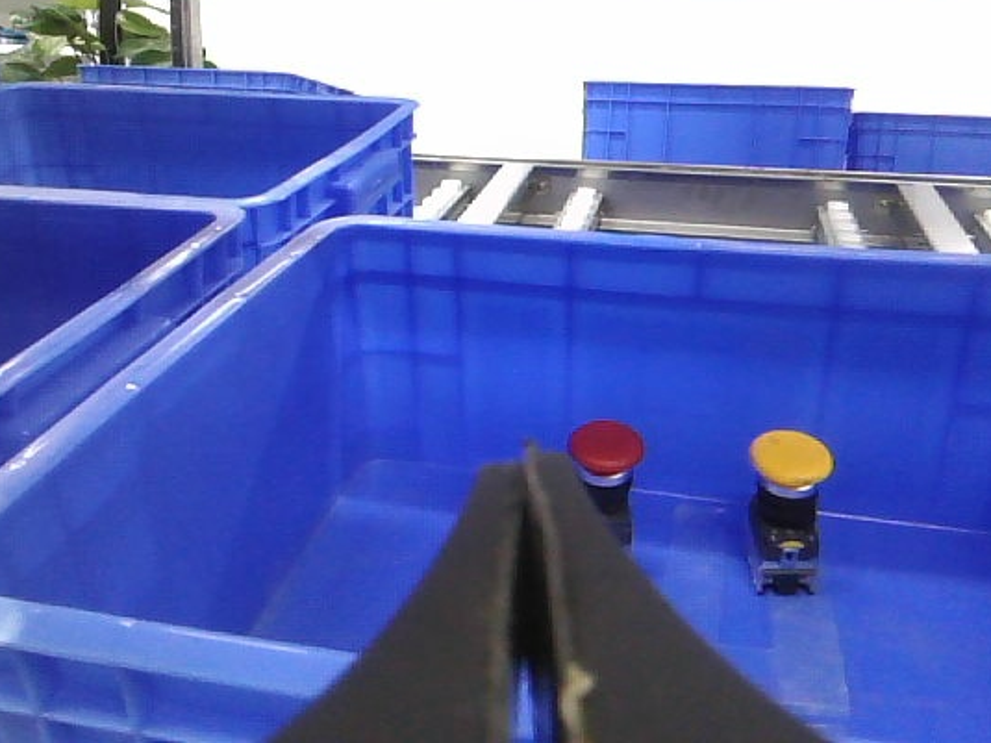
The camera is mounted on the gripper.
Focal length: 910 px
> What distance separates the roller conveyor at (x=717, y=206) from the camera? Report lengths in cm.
120.2 cm
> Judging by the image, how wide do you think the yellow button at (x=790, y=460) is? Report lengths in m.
0.039 m
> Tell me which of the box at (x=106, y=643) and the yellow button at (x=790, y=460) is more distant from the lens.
the yellow button
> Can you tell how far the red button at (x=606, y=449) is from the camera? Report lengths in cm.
45.5 cm
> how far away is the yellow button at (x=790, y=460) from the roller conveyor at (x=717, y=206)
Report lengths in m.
0.793 m
